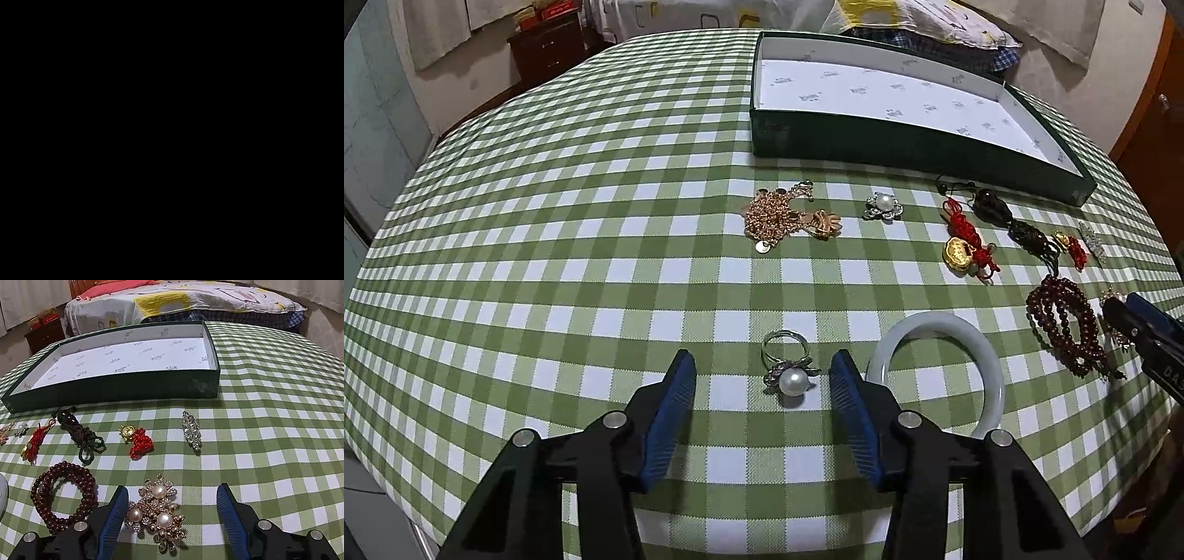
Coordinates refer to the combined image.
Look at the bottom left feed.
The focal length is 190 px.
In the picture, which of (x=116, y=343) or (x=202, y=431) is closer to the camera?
(x=202, y=431)

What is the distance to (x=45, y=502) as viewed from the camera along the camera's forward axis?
0.12 metres

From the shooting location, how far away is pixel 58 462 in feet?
0.50

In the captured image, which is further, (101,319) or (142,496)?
(101,319)

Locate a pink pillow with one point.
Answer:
[116, 285]

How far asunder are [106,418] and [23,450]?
0.349 feet

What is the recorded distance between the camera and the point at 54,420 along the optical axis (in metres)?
0.20

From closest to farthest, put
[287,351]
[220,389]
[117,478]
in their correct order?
[117,478] < [220,389] < [287,351]

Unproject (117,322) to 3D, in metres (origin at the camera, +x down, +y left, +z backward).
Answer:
(-0.416, 0.227, -0.687)

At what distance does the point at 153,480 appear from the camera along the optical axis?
134mm

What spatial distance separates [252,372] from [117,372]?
19.2 centimetres

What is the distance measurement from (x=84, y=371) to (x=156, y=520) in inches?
10.59

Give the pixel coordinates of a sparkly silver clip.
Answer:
[192,432]

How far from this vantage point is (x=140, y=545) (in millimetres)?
98

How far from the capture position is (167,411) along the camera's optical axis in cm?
19.0

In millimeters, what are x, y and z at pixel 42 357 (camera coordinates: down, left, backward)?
(-142, 271, -311)

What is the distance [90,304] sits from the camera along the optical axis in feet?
3.14

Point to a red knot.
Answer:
(137, 439)

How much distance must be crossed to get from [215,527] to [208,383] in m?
0.13

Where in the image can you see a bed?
(170, 303)

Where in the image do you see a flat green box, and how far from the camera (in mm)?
(116, 388), 196 mm

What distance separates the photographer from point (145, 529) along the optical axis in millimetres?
106
